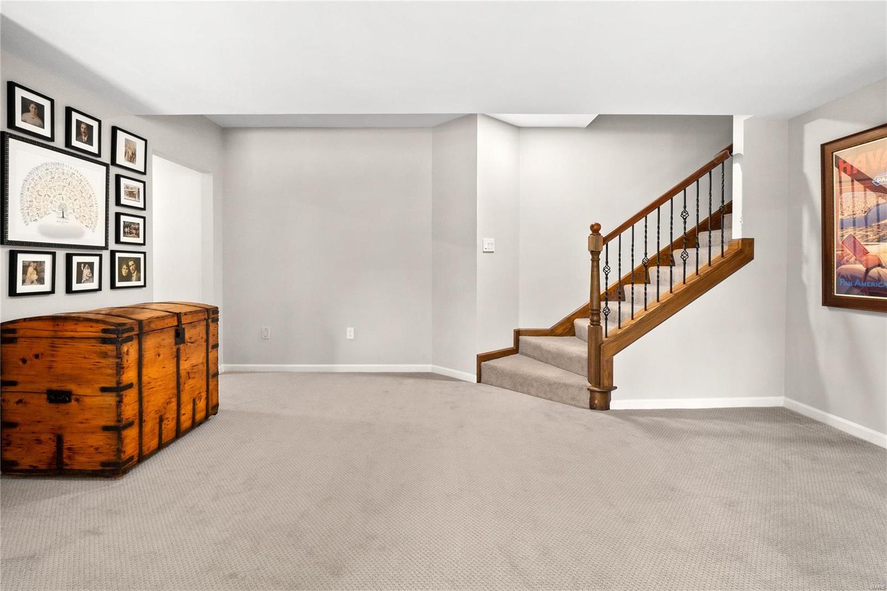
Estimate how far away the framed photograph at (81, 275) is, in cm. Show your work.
Edge pixels: (83, 253), (83, 292)
Real size ≈ 25.3 cm
Apparent size = 292 − 253 = 39 px
Focal length ≈ 390 px
Distance from the camera = focal length × real size ÷ apparent size = 390 × 25.3 ÷ 39 = 253.0 cm
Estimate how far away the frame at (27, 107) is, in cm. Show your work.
Edge pixels: (7, 81), (53, 141)
Real size ≈ 42.3 cm
Apparent size = √((53 − 7)² + (141 − 81)²) = 76 px
Distance from the camera = focal length × real size ÷ apparent size = 390 × 42.3 ÷ 76 = 217.1 cm
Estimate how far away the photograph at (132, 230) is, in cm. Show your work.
Edge pixels: (130, 214), (130, 244)
Real size ≈ 22.5 cm
Apparent size = 244 − 214 = 30 px
Distance from the camera = focal length × real size ÷ apparent size = 390 × 22.5 ÷ 30 = 292.5 cm
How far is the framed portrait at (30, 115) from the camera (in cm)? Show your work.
Edge pixels: (8, 81), (53, 141)
Real size ≈ 42.2 cm
Apparent size = √((53 − 8)² + (141 − 81)²) = 75 px
Distance from the camera = focal length × real size ÷ apparent size = 390 × 42.2 ÷ 75 = 219.4 cm
